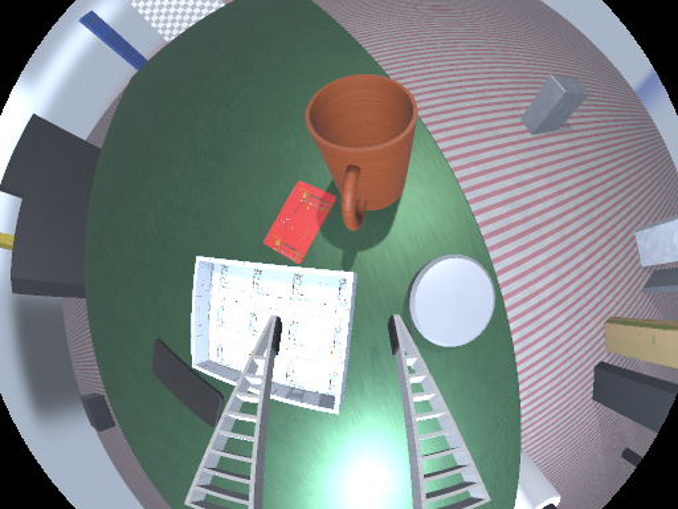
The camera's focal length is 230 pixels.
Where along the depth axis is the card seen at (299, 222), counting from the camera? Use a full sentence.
The camera is separated from the card seen at (299, 222) by 0.253 metres.
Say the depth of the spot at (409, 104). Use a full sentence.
Measured from the camera, the spot at (409, 104) is 0.133 metres away.
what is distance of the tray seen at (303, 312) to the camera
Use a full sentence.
The z-distance from the camera to the tray seen at (303, 312) is 0.236 metres.
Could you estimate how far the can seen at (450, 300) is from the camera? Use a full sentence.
The can seen at (450, 300) is at a depth of 0.181 metres.
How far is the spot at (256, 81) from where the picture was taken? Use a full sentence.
The spot at (256, 81) lies at roughly 0.310 metres from the camera.
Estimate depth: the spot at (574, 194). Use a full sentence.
The distance between the camera and the spot at (574, 194) comes out to 0.677 metres.
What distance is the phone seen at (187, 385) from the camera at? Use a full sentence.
The distance between the camera and the phone seen at (187, 385) comes out to 0.249 metres.
